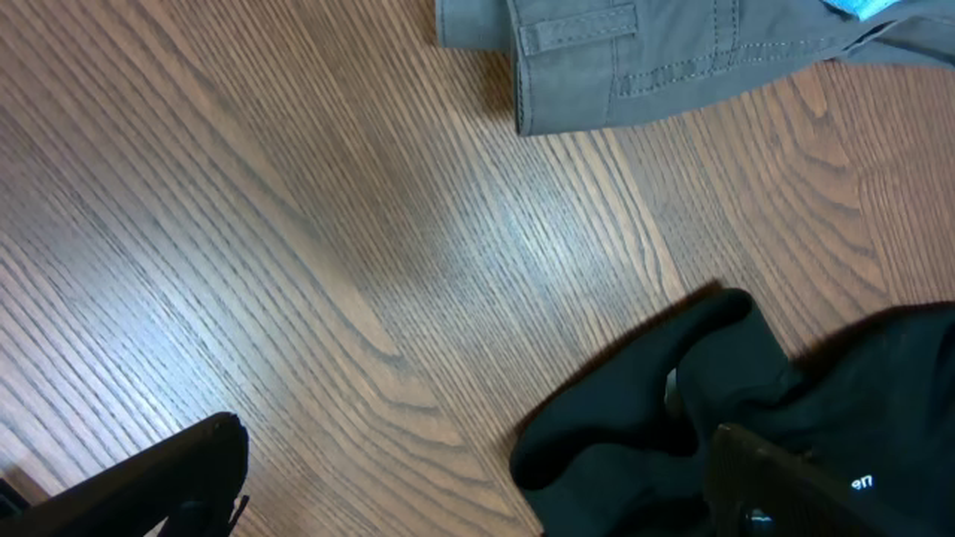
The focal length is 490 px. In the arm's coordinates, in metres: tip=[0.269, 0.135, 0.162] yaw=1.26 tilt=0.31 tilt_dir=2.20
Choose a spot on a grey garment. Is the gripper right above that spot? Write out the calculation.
Grey garment: pixel (624, 61)
Spot straight below the gripper: (419, 267)
Gap right in the picture ≈ 0.078 m
Gap up in the picture ≈ 0.093 m
Picture right, in the arm's axes = (cos(yaw), sin(yaw)) = (cos(1.26), sin(1.26)) = (0.306, 0.952)
Picture up, in the arm's axes = (-sin(yaw), cos(yaw)) = (-0.952, 0.306)
Move = gap right × picture right + gap up × picture up = 0.078 × (0.306, 0.952) + 0.093 × (-0.952, 0.306) = (-0.065, 0.103) m
Goal = tip + move = (0.269, 0.135) + (-0.065, 0.103) = (0.204, 0.238) m
Length of the move = √((-0.065)² + 0.103²) = 0.122 m
Lined up (within 0.02 m)? 0.122 ≥ 0.02, so no
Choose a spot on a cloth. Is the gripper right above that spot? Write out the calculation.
Cloth: pixel (608, 457)
Spot straight below the gripper: (419, 267)
Gap right in the picture ≈ 0.106 m
Gap up in the picture ≈ -0.112 m
Picture right, in the arm's axes = (cos(yaw), sin(yaw)) = (cos(1.26), sin(1.26)) = (0.306, 0.952)
Picture up, in the arm's axes = (-sin(yaw), cos(yaw)) = (-0.952, 0.306)
Move = gap right × picture right + gap up × picture up = 0.106 × (0.306, 0.952) + (-0.112) × (-0.952, 0.306) = (0.139, 0.067) m
Goal = tip + move = (0.269, 0.135) + (0.139, 0.067) = (0.408, 0.202) m
Length of the move = √(0.139² + 0.067²) = 0.154 m
Lined up (within 0.02 m)? 0.154 ≥ 0.02, so no
